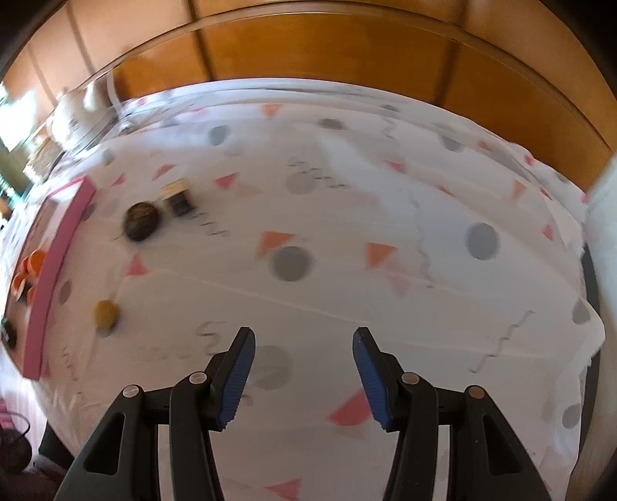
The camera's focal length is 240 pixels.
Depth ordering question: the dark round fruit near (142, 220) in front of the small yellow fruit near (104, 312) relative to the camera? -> No
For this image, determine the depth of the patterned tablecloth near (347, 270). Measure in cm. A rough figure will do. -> 18
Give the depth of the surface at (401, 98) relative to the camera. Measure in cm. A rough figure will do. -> 26
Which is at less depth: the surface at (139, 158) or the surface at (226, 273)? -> surface at (226, 273)
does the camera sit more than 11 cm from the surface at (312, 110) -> Yes
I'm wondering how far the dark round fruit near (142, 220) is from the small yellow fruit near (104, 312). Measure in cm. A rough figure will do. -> 10
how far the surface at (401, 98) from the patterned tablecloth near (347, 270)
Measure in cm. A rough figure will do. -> 28
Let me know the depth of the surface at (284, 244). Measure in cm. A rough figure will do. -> 19
